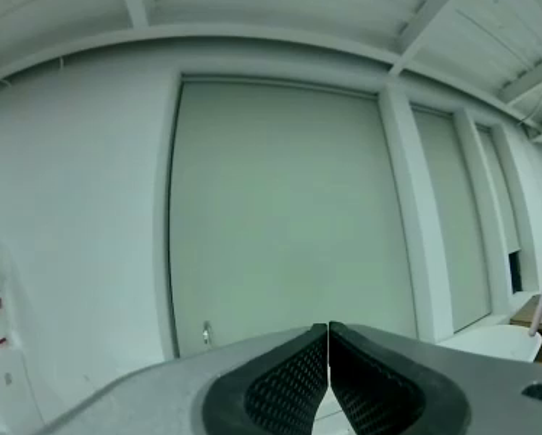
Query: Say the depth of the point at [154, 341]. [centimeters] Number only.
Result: 95
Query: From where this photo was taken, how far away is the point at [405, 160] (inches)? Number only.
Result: 53
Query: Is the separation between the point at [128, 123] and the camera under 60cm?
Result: nope
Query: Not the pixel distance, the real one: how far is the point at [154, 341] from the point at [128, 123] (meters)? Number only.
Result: 1.15
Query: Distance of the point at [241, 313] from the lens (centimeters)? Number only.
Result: 117
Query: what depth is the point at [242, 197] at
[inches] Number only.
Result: 51
